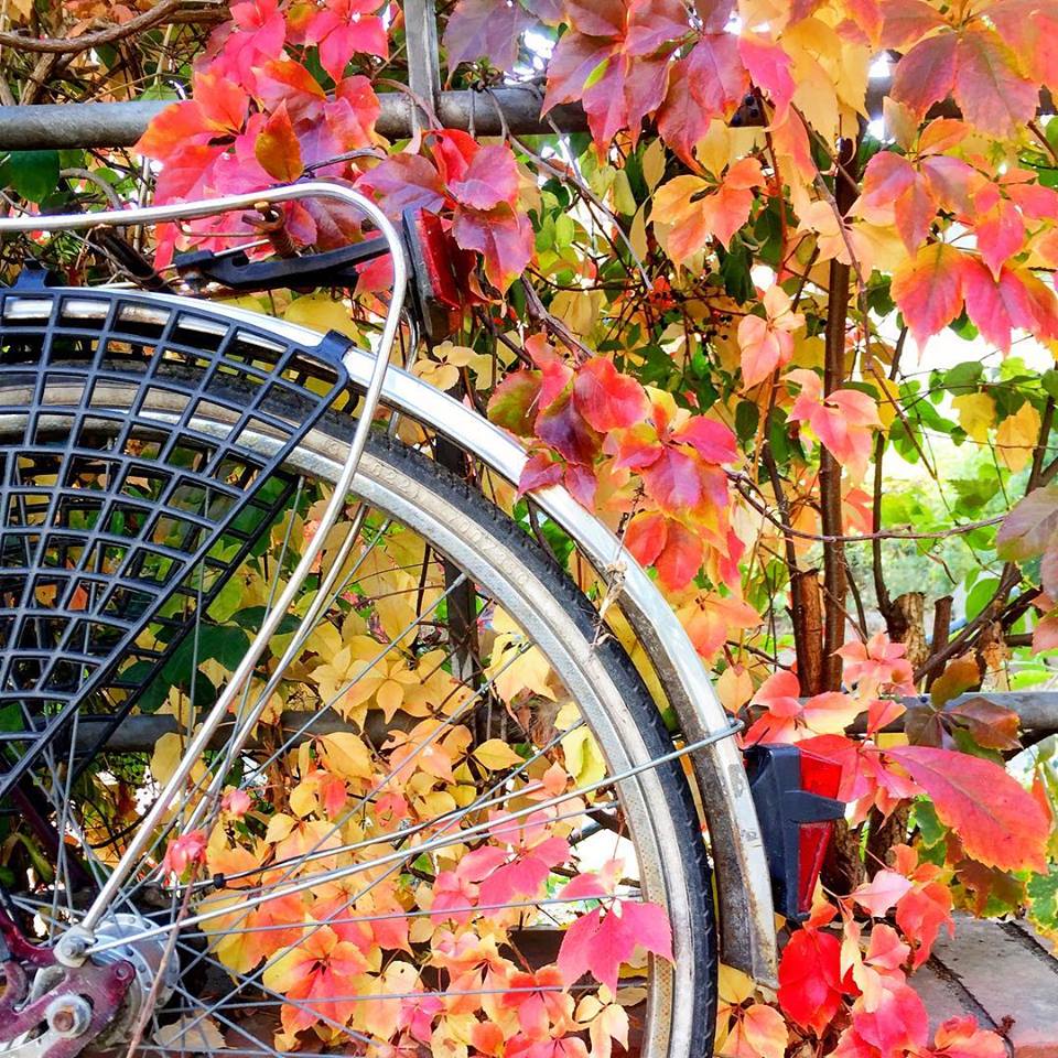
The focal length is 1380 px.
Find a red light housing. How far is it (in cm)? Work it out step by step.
Pixel: (795, 818)
Opposite edges: (790, 747), (799, 917)
Apparent size = sqrt((799 - 790)**2 + (917 - 747)**2) = 170 px
Actual size ~ 8.2 cm
Distance from the camera = focal length * actual size / apparent size = 1380 * 8.2 / 170 = 66.6 cm
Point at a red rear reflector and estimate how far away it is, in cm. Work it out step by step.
Pixel: (814, 832)
Opposite edges: (805, 911), (821, 757)
Apparent size = sqrt((821 - 805)**2 + (911 - 757)**2) = 155 px
Actual size ~ 7.5 cm
Distance from the camera = focal length * actual size / apparent size = 1380 * 7.5 / 155 = 66.8 cm
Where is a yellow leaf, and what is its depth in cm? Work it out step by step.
Pixel: (580, 749)
Opposite edges: (563, 705), (592, 781)
Apparent size = sqrt((592 - 563)**2 + (781 - 705)**2) = 81 px
Actual size ~ 4.0 cm
Distance from the camera = focal length * actual size / apparent size = 1380 * 4.0 / 81 = 68.1 cm
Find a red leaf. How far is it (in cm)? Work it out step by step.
Pixel: (980, 806)
Opposite edges: (897, 746), (1045, 861)
Apparent size = sqrt((1045 - 897)**2 + (861 - 746)**2) = 187 px
Actual size ~ 8.9 cm
Distance from the camera = focal length * actual size / apparent size = 1380 * 8.9 / 187 = 65.7 cm
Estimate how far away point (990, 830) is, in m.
0.652
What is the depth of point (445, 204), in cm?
64.0
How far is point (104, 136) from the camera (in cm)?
70.5
